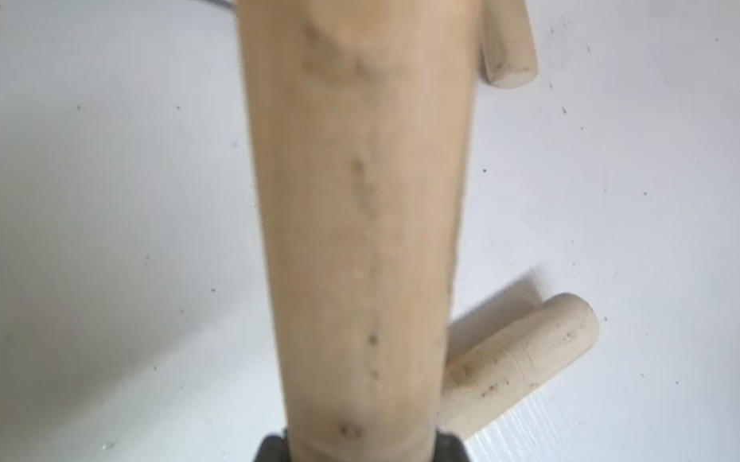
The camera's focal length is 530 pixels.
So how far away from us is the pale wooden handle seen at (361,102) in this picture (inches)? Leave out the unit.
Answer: 1.9
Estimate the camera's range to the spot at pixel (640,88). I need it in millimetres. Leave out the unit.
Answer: 326
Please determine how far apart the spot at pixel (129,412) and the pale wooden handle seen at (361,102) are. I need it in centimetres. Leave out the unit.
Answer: 14.0
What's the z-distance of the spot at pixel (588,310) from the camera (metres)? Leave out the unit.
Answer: 0.227
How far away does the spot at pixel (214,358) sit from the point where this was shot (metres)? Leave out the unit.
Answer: 0.170
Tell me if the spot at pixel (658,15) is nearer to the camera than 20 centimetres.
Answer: No
